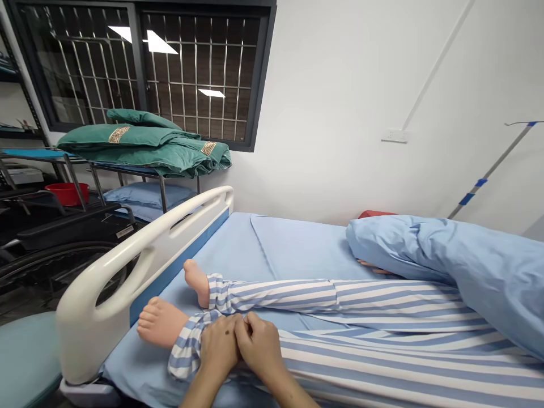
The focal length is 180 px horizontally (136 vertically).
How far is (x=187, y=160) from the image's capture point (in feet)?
3.153

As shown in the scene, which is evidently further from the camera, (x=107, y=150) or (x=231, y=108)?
(x=231, y=108)

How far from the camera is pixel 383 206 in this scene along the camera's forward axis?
142.2 cm

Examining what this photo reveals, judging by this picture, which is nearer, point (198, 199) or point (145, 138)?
point (198, 199)

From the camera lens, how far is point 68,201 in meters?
1.374

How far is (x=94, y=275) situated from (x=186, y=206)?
0.288 meters

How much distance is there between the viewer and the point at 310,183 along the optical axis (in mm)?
1312

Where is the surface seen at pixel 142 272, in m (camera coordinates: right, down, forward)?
(-0.306, 0.212, 0.393)

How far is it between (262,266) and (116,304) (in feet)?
1.395

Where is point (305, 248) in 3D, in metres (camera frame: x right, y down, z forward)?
(0.151, 0.269, 0.815)

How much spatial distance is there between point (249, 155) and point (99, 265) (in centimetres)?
125.6

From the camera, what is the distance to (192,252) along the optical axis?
2.023 ft

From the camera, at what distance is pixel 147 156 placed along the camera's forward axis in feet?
2.952

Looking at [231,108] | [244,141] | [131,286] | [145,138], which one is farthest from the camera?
[231,108]

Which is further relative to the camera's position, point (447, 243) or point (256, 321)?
point (447, 243)

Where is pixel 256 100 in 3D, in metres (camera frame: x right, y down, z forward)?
(-0.109, -0.920, 1.174)

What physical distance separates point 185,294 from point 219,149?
41.40 inches

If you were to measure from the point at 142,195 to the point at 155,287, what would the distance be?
3.659ft

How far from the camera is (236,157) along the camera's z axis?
139.0 centimetres

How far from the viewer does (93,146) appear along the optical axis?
989mm

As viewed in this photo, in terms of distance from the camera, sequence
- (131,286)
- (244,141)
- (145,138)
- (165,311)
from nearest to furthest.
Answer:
1. (165,311)
2. (131,286)
3. (145,138)
4. (244,141)

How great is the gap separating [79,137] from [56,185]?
3.742 feet

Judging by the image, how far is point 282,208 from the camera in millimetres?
1396
